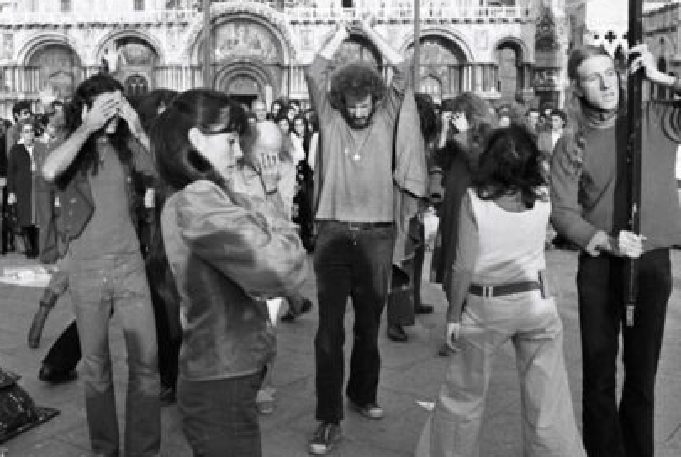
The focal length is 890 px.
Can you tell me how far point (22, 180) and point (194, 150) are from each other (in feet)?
27.3

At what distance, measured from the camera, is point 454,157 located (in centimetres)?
696

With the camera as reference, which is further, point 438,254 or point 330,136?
point 438,254

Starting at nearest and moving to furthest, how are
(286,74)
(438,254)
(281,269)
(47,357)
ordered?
(281,269) → (47,357) → (438,254) → (286,74)

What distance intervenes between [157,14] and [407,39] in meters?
15.4

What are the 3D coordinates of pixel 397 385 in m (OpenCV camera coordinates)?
(0.35, 0.97, 5.62)

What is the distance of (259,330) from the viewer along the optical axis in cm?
262

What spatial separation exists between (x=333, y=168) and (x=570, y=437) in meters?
1.82

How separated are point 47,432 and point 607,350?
283 cm

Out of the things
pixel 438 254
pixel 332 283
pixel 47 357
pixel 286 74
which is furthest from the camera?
pixel 286 74

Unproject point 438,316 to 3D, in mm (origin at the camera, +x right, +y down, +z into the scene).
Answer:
(811, 736, 7644)

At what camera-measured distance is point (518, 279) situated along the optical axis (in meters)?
3.70

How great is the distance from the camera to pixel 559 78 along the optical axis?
6126cm

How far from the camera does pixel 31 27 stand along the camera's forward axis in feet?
173

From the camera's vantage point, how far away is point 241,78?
178 ft

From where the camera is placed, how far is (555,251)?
1164 cm

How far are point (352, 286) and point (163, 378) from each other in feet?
4.55

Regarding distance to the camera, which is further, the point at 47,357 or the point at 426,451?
the point at 47,357

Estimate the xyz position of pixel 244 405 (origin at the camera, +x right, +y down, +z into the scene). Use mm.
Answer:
(-277, 507, 2577)

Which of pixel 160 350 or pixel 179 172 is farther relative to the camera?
pixel 160 350

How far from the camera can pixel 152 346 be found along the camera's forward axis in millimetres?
4122

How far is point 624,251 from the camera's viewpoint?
3685 mm

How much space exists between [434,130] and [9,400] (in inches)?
146
